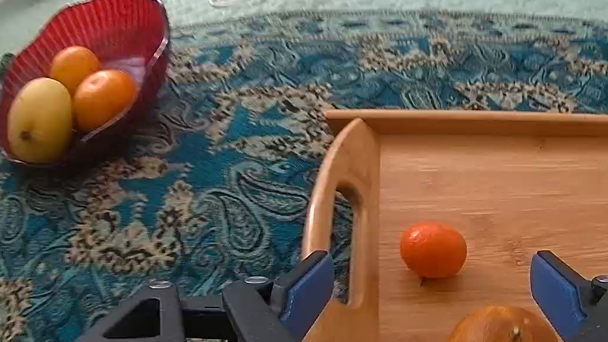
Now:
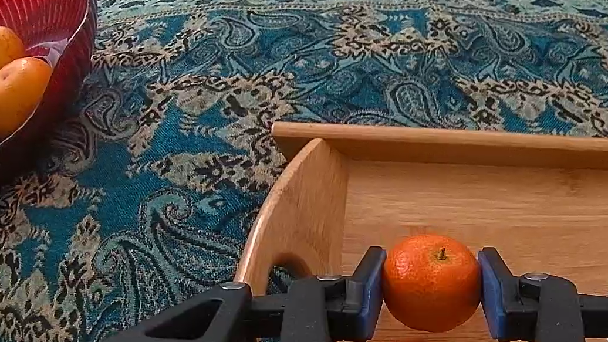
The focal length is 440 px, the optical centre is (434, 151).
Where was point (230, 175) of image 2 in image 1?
[293, 149]
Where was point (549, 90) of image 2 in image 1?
[525, 88]
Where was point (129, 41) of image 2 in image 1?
[189, 65]
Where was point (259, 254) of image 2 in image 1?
[329, 177]
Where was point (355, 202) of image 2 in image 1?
[386, 159]
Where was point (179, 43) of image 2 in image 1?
[234, 65]
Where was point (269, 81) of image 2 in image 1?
[312, 89]
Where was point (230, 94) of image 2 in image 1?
[284, 99]
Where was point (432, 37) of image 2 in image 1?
[433, 56]
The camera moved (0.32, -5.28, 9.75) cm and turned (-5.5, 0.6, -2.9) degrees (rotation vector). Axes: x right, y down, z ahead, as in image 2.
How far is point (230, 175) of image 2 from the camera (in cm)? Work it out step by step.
In image 1: (293, 149)
Lens distortion: too large to triangulate
Depth by eye ≈ 22.9 cm
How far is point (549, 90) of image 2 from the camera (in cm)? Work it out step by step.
In image 1: (525, 88)
Lens distortion: small
With the camera's turn undone = (525, 88) rotated by (5.5, -0.6, 2.9) degrees = (526, 49)
Shift in y = 49 - 90 = -41 px
Pixels from centre = 49 - 151 = -102 px
Depth = (focal length · move down - pixels from centre · move ahead) / shift = (440 · (-5.28) - (-102) · 9.75) / (-41) = (-2323.2 - (-994.5)) / (-41) = -1328.7 / (-41) = 32.4 cm
